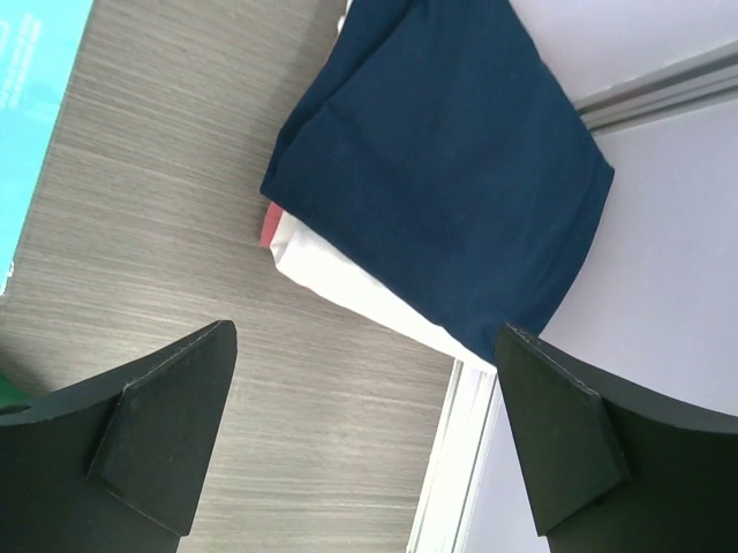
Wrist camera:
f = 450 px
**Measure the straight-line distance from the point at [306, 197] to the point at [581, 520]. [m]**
About 0.211 m.

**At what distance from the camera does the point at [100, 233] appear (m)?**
About 0.287 m.

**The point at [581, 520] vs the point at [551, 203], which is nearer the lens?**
The point at [581, 520].

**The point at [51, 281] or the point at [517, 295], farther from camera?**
The point at [517, 295].

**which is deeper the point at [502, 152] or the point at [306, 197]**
The point at [502, 152].

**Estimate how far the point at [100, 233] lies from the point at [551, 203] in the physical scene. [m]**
About 0.317 m.

